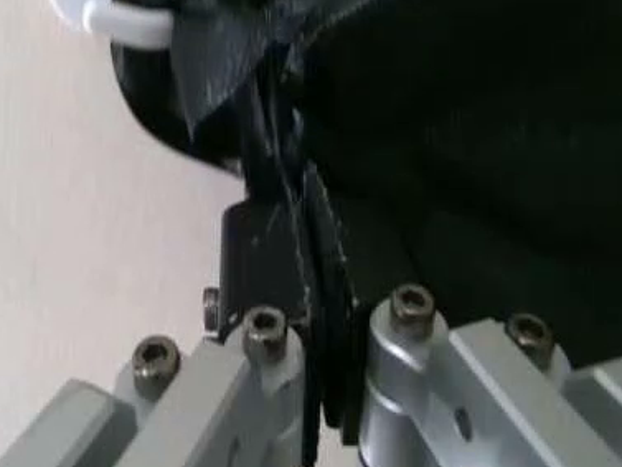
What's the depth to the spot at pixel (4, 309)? Approximately 0.229 m.
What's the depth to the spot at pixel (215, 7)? Approximately 0.120 m.
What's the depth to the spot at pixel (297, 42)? Approximately 0.116 m.
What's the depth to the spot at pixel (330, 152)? Approximately 0.125 m.
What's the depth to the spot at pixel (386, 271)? Approximately 0.105 m.
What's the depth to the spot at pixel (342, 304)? Approximately 0.102 m.
